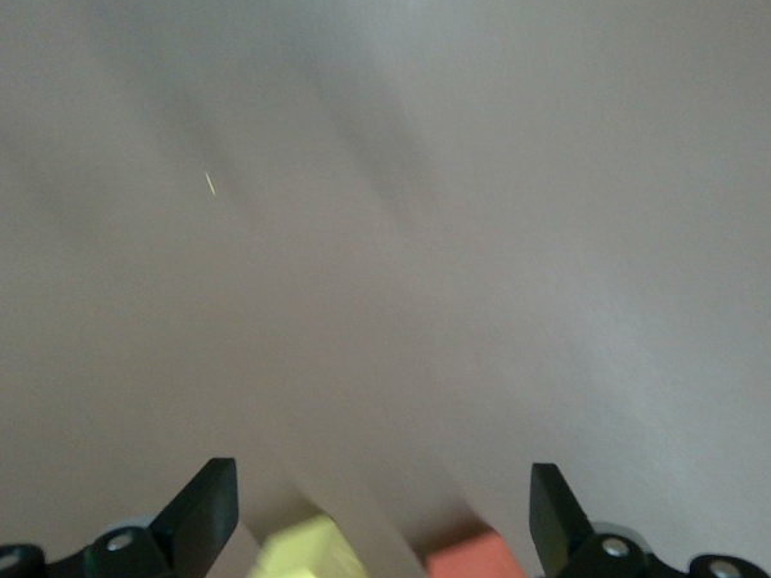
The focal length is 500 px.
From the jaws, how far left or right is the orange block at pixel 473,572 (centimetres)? 5.2 to the right
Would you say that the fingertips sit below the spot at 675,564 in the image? no
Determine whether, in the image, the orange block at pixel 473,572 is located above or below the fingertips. below
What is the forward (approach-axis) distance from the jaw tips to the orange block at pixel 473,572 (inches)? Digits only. 7.4
